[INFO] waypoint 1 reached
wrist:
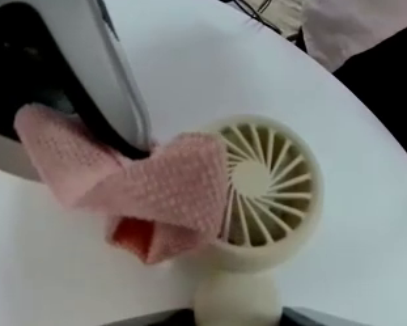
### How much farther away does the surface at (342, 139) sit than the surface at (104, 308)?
Behind the surface at (104, 308), at a greater camera distance, sits the surface at (342, 139), by 4.9 centimetres.

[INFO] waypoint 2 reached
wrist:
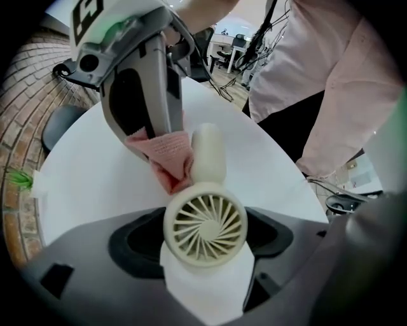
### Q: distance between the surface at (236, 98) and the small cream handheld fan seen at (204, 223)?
As the crow flies, the surface at (236, 98) to the small cream handheld fan seen at (204, 223) is 175.4 centimetres.

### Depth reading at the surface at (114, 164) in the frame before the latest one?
The distance between the lens and the surface at (114, 164) in the frame before the latest one is 7.6 centimetres.

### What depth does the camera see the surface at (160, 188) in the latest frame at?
In camera coordinates, the surface at (160, 188) in the latest frame has a depth of 11.1 centimetres.

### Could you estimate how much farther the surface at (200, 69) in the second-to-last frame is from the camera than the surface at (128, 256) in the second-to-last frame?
With the surface at (128, 256) in the second-to-last frame set to zero depth, the surface at (200, 69) in the second-to-last frame sits at 6.6 centimetres.

